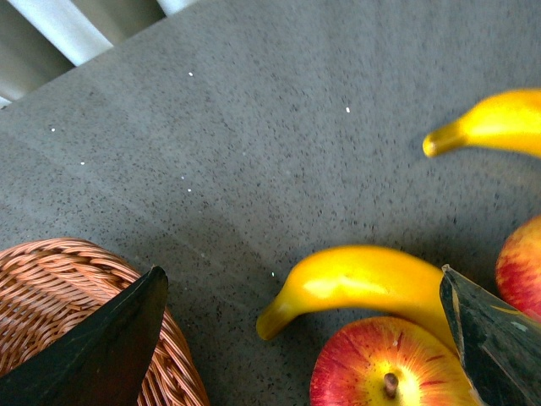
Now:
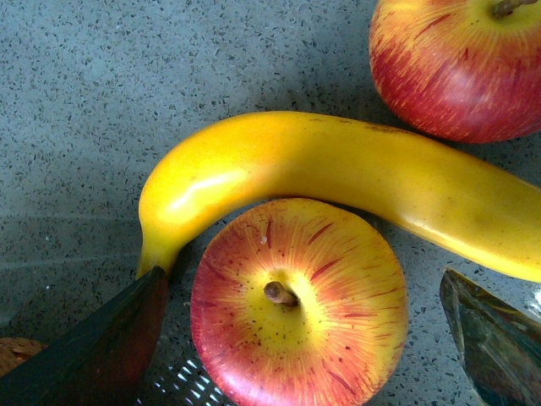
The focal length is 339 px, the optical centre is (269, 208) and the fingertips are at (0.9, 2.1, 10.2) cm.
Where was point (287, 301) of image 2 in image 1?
[394, 392]
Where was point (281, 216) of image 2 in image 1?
[410, 334]
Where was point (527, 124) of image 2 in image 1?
out of view
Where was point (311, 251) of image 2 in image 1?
[426, 367]
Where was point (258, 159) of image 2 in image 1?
[398, 286]
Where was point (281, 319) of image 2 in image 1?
[383, 401]
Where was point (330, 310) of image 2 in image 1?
out of view
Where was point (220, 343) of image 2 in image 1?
[341, 395]
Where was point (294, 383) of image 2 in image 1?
out of view
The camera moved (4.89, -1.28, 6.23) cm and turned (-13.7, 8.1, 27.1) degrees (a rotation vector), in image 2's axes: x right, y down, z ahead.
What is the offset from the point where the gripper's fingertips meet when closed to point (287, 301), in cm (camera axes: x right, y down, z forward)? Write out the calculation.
Match in image 1: (394, 392)
Lens distortion: small
Corrected for the turn = (394, 392) rotated by (13.7, -8.1, -27.1) degrees = (380, 238)
Disparity in x = 380 - 287 = 93 px
Pixels from centre = 380 - 269 = 111 px
Depth = (focal length * move right - pixels from centre * move ahead) / disparity = (339 * 4.89 - 111 * 6.23) / 93 = (1657.71 - 691.53) / 93 = 966.18 / 93 = 10.4 cm
Right of the camera = (x - centre x) * depth / focal length = (287 - 269) * 10.4 / 339 = 0.6 cm
Down from the camera = (y - centre y) * depth / focal length = (301 - 208) * 10.4 / 339 = 2.9 cm
Offset = (right, down, depth) - fingertips = (0.6, 2.9, 10.4) - (0.9, 2.1, 10.2) = (-0.3, 0.8, 0.2) cm
Between the fingers? yes
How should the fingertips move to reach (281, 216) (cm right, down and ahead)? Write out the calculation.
Match in image 1: (410, 334)
Lens distortion: small
Corrected for the turn = (410, 334) rotated by (13.7, -8.1, -27.1) degrees = (374, 187)
Disparity in x = 374 - 281 = 93 px
Pixels from centre = 374 - 269 = 105 px
Depth = (focal length * move right - pixels from centre * move ahead) / disparity = (339 * 4.89 - 105 * 6.23) / 93 = (1657.71 - 654.15) / 93 = 1003.56 / 93 = 10.8 cm
Right of the camera = (x - centre x) * depth / focal length = (281 - 269) * 10.8 / 339 = 0.4 cm
Down from the camera = (y - centre y) * depth / focal length = (216 - 208) * 10.8 / 339 = 0.3 cm
Offset = (right, down, depth) - fingertips = (0.4, 0.3, 10.8) - (0.9, 2.1, 10.2) = (-0.5, -1.8, 0.6) cm
Between the fingers? no
